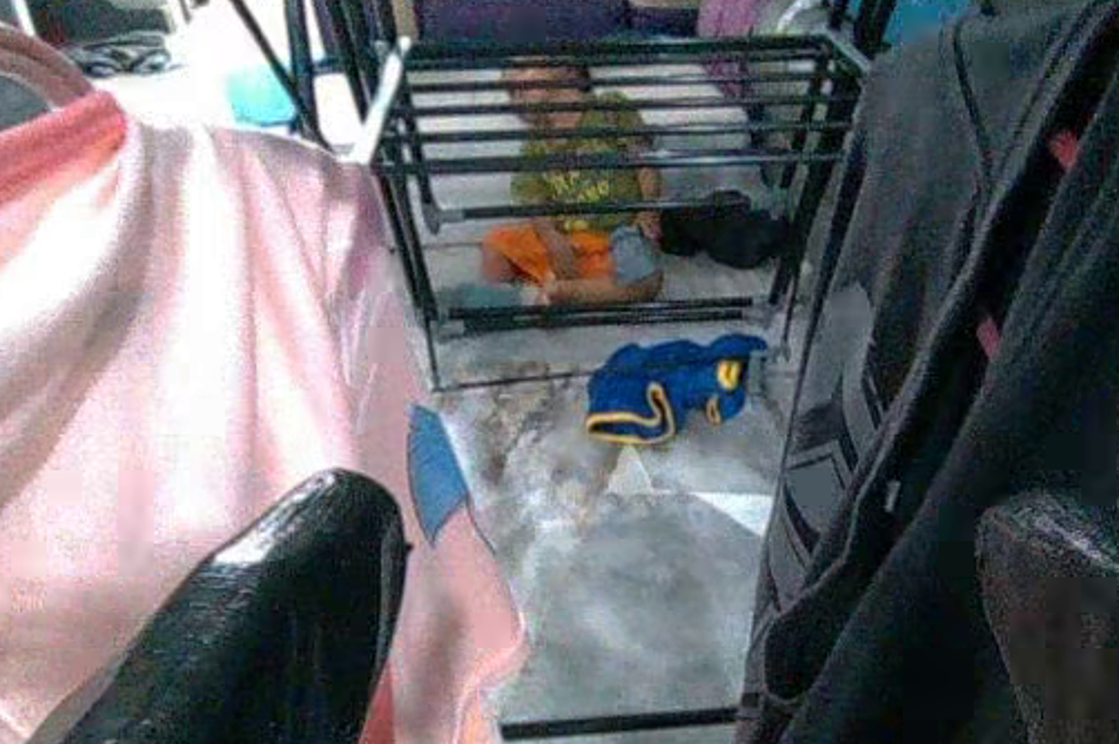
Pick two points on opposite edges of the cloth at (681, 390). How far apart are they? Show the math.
Physical span ≈ 22.3 cm
Opposite edges: (588, 400), (746, 384)
Span in pixels = √((746 − 588)² + (400 − 384)²) = 159 px
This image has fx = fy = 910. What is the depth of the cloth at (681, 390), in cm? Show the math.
Distance from the camera = focal length × physical span ÷ span in pixels = 910 × 22.3 ÷ 159 = 127.6 cm
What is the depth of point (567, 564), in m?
1.068
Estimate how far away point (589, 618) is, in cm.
100.9
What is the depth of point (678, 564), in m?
1.067
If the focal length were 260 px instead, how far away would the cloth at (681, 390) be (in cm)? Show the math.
Distance from the camera = focal length × physical span ÷ span in pixels = 260 × 22.3 ÷ 159 = 36.5 cm
